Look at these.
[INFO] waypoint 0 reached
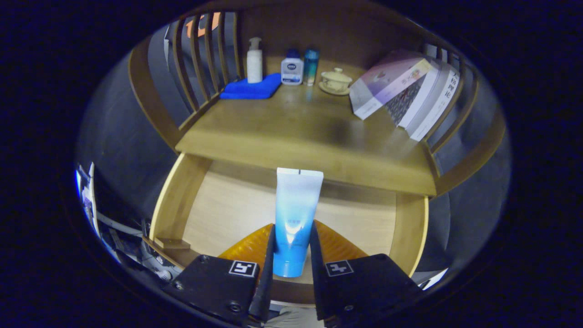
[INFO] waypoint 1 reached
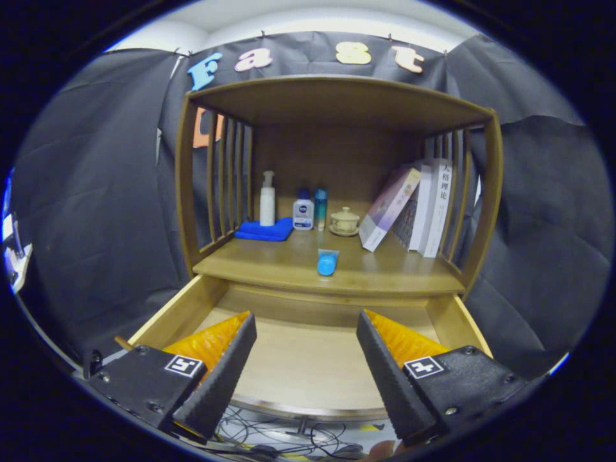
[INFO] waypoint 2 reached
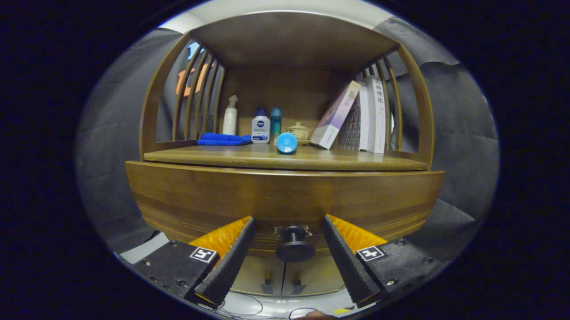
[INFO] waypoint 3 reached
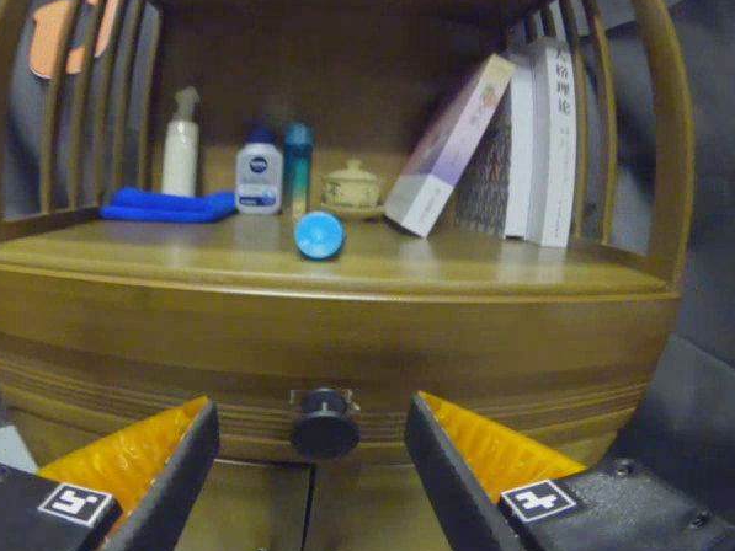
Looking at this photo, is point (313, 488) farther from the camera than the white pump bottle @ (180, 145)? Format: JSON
{"result": false}
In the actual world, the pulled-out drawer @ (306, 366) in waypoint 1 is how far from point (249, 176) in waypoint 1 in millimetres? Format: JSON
{"result_mm": 584}
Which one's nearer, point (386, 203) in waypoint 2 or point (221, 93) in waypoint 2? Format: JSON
{"result": "point (386, 203) in waypoint 2"}
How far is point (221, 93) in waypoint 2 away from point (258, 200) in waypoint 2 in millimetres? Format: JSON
{"result_mm": 517}
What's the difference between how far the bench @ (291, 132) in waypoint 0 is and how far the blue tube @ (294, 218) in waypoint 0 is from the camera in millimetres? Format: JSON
{"result_mm": 127}
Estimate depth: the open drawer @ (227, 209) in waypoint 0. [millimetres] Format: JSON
{"result_mm": 284}
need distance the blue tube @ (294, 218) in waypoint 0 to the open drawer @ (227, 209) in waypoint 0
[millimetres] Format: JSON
{"result_mm": 227}
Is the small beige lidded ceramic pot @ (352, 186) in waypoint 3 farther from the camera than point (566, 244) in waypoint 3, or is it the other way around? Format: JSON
{"result": "small beige lidded ceramic pot @ (352, 186) in waypoint 3"}
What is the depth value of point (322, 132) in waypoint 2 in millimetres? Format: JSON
{"result_mm": 360}
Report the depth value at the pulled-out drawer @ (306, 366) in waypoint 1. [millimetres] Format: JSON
{"result_mm": 276}
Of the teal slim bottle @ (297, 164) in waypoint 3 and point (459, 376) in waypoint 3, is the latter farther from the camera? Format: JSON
{"result": false}
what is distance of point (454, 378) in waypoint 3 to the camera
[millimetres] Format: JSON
{"result_mm": 237}
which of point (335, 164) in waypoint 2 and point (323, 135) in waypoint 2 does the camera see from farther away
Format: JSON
{"result": "point (323, 135) in waypoint 2"}
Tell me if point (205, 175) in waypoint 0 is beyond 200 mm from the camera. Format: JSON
{"result": true}
